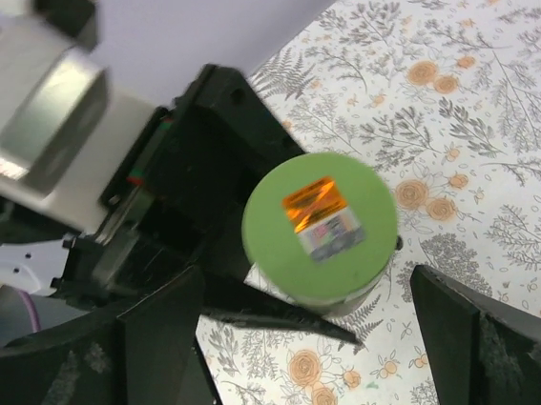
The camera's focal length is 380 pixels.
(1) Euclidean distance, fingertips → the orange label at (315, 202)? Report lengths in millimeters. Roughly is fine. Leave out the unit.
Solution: 40
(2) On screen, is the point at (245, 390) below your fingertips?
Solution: yes
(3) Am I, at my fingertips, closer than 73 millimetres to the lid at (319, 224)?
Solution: yes
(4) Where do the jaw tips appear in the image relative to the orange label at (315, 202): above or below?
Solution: below
